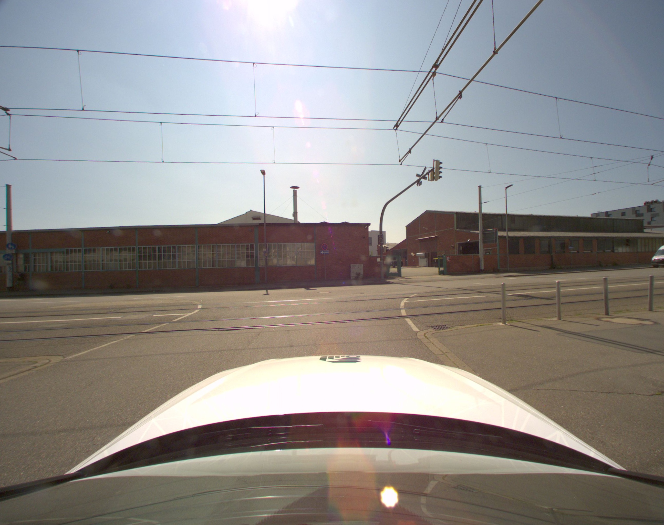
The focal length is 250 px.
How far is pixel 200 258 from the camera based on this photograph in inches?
849

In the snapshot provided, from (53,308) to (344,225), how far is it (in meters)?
18.6

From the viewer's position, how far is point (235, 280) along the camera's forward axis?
2137cm

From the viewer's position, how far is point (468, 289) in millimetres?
12192

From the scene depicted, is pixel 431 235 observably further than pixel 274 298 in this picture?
Yes

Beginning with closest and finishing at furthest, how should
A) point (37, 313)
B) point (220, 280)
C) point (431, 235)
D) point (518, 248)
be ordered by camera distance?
1. point (37, 313)
2. point (220, 280)
3. point (518, 248)
4. point (431, 235)

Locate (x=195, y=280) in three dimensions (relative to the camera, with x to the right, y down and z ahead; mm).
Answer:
(-12140, 1675, 21301)

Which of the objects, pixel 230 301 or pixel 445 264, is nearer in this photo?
pixel 230 301

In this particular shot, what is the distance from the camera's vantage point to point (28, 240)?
22086 millimetres

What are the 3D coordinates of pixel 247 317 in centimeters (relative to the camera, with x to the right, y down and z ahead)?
(-267, 166, 740)

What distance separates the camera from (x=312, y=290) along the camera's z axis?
1508 centimetres

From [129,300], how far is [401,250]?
4048cm

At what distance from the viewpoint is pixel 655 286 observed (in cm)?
1122

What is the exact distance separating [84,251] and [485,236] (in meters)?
37.9

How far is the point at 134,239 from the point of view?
21171 millimetres

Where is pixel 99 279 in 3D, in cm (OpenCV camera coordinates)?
(-2051, 155, 2144)

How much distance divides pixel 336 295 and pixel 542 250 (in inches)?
1158

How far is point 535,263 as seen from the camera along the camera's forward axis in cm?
2861

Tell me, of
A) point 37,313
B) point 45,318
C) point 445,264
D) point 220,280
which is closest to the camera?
point 45,318

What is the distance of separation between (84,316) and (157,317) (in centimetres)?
313

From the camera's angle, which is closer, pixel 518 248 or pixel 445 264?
pixel 445 264

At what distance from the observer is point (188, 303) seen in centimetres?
1066

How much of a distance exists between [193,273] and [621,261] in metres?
51.2
